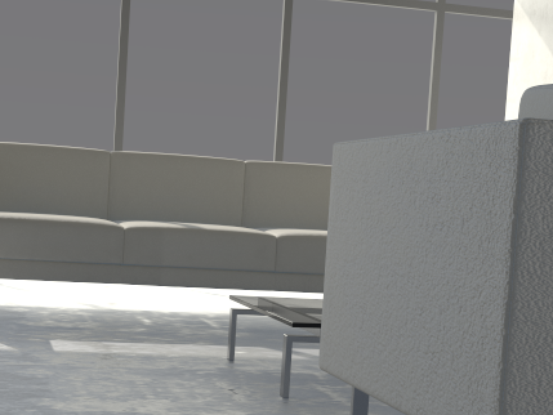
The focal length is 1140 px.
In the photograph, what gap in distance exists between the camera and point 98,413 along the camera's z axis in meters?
2.42

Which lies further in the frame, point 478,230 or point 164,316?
point 164,316

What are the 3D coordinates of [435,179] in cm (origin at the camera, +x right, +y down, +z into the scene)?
(23, -4, 169)

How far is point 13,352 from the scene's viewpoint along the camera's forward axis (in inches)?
128

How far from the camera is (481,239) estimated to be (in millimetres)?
1524

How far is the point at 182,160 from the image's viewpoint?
4757 millimetres

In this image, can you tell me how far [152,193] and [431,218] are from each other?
10.2 ft

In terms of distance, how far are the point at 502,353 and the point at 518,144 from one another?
262mm

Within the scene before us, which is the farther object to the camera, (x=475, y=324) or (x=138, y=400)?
(x=138, y=400)

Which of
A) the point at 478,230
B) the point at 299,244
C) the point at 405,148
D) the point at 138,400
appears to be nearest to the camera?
the point at 478,230

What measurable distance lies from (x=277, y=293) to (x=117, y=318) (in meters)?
1.94

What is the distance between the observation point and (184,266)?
4157 millimetres

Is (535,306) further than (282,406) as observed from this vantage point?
No

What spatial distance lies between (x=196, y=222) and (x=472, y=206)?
3277mm

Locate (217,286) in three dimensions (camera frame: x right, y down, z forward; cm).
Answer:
(-22, 29, 420)

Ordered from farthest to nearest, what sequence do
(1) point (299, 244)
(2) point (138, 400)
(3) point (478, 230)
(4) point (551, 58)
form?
(4) point (551, 58)
(1) point (299, 244)
(2) point (138, 400)
(3) point (478, 230)

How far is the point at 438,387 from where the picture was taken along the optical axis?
1.62 m

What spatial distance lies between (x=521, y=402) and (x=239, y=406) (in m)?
1.25

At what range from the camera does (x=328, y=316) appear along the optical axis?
7.08ft

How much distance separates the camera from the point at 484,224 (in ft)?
4.98

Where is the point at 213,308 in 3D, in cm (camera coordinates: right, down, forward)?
(-28, 45, 503)

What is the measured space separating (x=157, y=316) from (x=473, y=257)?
3.11m

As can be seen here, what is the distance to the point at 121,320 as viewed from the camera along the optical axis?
14.1 ft
